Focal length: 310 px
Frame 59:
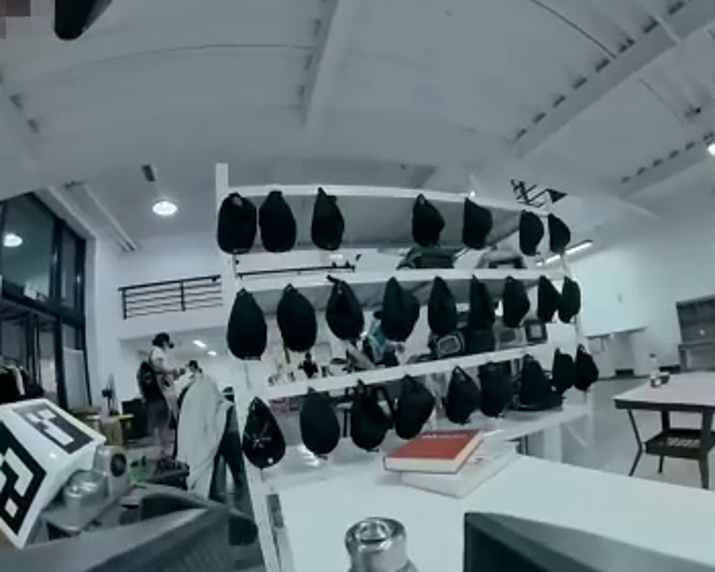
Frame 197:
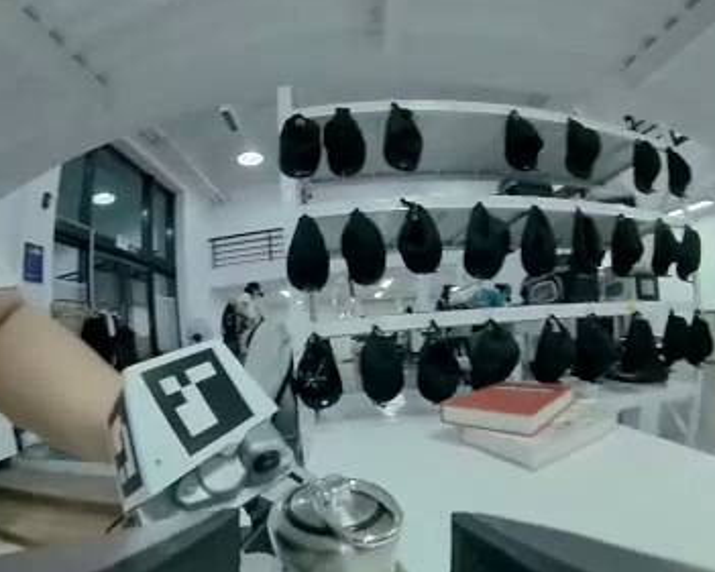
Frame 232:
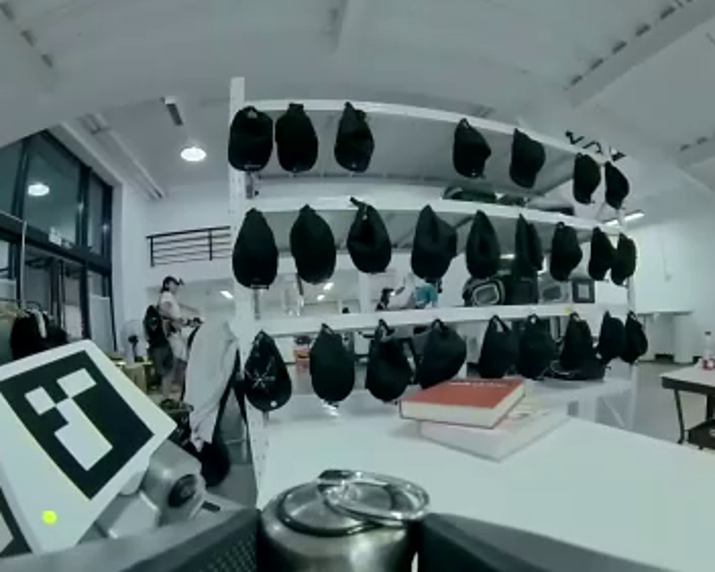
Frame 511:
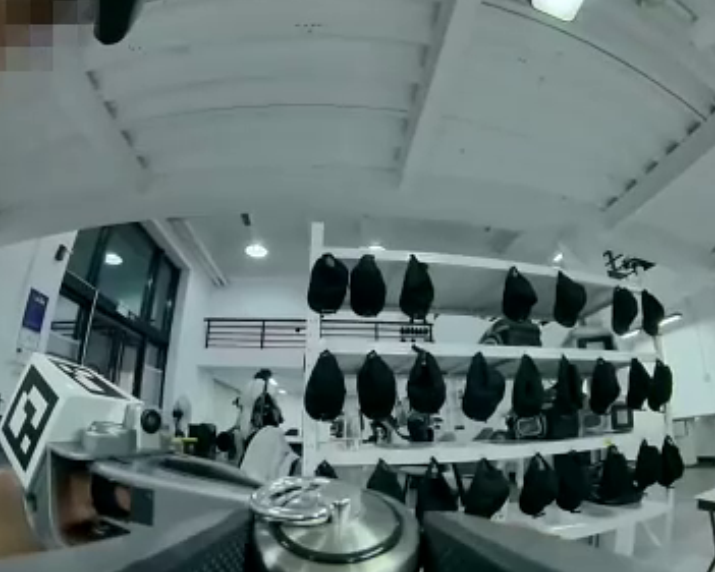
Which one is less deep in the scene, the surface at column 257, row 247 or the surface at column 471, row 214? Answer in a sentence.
Of the surface at column 257, row 247 and the surface at column 471, row 214, the shallower in depth is the surface at column 471, row 214.
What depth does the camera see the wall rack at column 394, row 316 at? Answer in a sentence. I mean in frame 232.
The depth of the wall rack at column 394, row 316 is 1.08m.
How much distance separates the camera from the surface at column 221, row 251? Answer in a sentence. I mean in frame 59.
The camera sees the surface at column 221, row 251 at a depth of 1.17m.
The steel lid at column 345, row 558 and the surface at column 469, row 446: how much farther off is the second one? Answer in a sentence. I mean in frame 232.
From the camera, the surface at column 469, row 446 is more distant than the steel lid at column 345, row 558 by 0.34m.
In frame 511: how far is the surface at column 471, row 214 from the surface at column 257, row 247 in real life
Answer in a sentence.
The surface at column 257, row 247 and the surface at column 471, row 214 are 5.22m apart.
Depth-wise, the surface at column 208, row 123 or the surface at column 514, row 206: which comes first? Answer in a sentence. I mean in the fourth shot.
Between the surface at column 208, row 123 and the surface at column 514, row 206, the one that comes first in depth is the surface at column 208, row 123.
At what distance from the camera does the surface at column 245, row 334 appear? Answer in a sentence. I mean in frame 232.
The camera depth at the surface at column 245, row 334 is 0.95m.
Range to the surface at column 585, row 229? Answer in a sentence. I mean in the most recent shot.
The surface at column 585, row 229 lies at roughly 2.42m from the camera.
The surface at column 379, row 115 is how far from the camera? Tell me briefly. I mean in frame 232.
The surface at column 379, row 115 sits 1.22m from the camera.
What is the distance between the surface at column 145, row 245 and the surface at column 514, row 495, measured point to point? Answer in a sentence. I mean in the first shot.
From the surface at column 145, row 245 to the surface at column 514, row 495 it is 7.97m.
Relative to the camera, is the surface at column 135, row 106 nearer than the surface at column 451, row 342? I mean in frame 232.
No
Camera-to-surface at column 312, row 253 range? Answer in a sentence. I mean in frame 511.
The image puts the surface at column 312, row 253 at a depth of 1.32m.
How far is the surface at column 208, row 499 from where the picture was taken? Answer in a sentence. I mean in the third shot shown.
The surface at column 208, row 499 lies at roughly 0.13m from the camera.
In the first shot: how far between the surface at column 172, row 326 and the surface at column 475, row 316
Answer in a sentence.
The 3D distance between the surface at column 172, row 326 and the surface at column 475, row 316 comes to 6.46m.
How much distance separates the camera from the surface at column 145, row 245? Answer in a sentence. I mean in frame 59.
The camera sees the surface at column 145, row 245 at a depth of 6.35m.
